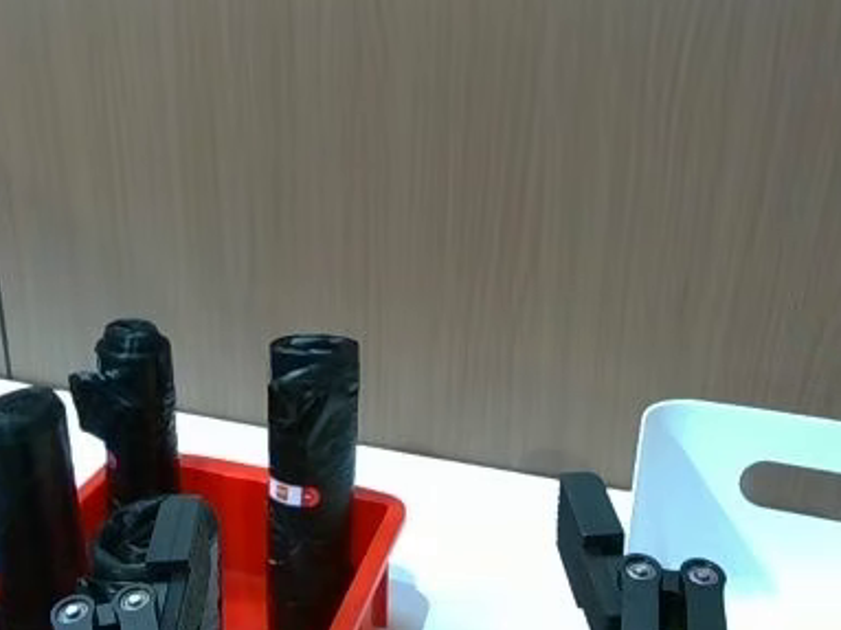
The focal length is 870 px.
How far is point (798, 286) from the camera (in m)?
0.52
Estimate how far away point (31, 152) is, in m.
0.67
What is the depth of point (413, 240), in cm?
59.1
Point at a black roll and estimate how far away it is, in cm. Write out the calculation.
Position in the image: (315, 372)
Edges: (271, 490), (350, 493)
Apparent span = sqrt((350 - 271)^2 + (493 - 490)^2) = 79 px
Actual span: about 4.0 cm
Distance = focal length * actual span / apparent span = 870 * 4.0 / 79 = 44.1 cm
